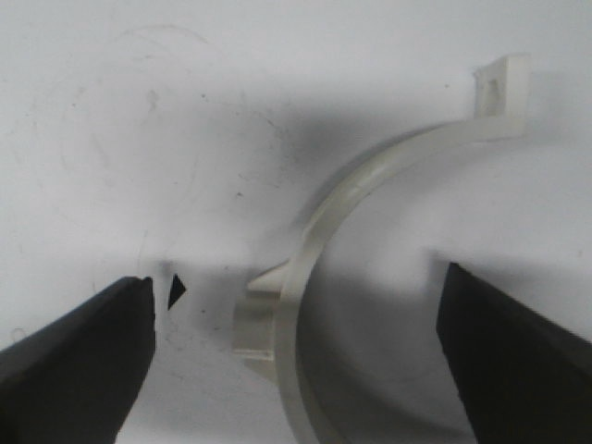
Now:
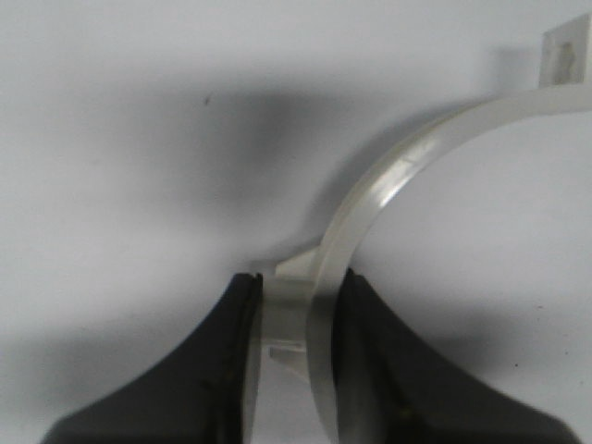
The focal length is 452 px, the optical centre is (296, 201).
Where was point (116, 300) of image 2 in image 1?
out of view
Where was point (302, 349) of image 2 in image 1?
moved
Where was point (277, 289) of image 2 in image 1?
moved
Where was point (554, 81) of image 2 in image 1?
moved
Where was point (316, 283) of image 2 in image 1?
moved
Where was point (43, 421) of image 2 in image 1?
out of view
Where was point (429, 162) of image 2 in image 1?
moved
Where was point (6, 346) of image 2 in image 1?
out of view
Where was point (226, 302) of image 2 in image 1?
on the gripper
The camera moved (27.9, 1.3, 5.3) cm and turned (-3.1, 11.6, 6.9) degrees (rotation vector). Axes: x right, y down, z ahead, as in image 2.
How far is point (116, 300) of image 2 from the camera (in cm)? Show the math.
In image 1: out of view, so can't triangulate
Depth by eye ≈ 13.0 cm
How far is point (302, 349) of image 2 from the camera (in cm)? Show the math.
In image 1: it moved, so can't triangulate
Depth by eye ≈ 12.3 cm
